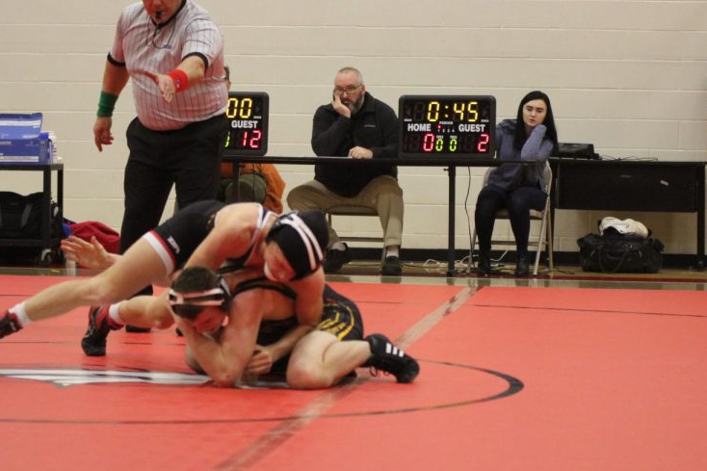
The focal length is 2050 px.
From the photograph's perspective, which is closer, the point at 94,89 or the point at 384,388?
the point at 384,388

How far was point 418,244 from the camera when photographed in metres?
18.3

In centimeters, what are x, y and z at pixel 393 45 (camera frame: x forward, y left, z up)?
(1817, -35, 168)

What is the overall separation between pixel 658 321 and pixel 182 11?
10.2 feet

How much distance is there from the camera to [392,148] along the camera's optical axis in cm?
1542

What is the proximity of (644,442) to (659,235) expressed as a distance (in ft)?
42.6

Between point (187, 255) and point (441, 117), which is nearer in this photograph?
point (187, 255)

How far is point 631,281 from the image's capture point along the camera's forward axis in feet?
48.9

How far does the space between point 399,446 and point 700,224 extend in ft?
42.0

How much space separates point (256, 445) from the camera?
4925 millimetres

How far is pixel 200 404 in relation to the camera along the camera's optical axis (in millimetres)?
5928

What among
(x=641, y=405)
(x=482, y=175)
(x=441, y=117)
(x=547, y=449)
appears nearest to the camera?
(x=547, y=449)

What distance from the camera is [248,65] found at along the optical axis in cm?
1840

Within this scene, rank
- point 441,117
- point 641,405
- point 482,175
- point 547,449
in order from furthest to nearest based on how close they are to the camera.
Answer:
1. point 482,175
2. point 441,117
3. point 641,405
4. point 547,449

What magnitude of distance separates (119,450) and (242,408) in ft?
3.48

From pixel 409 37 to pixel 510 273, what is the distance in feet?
10.2

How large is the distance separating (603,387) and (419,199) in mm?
11517

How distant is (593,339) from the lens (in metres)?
9.06

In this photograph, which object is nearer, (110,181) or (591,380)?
(591,380)

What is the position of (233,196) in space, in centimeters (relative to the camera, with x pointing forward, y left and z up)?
(1505, 88, 29)

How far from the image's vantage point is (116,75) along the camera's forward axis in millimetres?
9383

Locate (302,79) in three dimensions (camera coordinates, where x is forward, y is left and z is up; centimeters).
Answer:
(1833, 45, 140)

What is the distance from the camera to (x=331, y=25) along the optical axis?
59.8 feet
